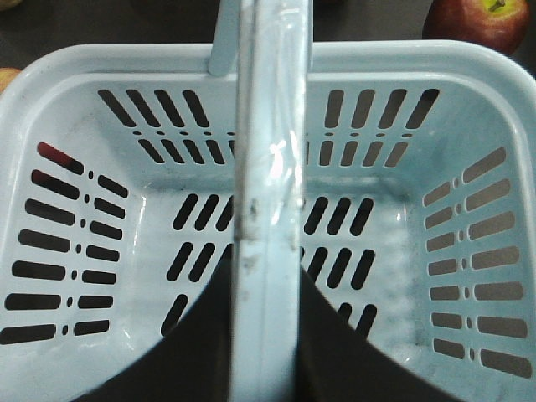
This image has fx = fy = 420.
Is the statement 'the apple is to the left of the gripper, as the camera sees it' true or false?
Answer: False.
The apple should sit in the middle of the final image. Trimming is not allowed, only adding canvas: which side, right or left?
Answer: Right.
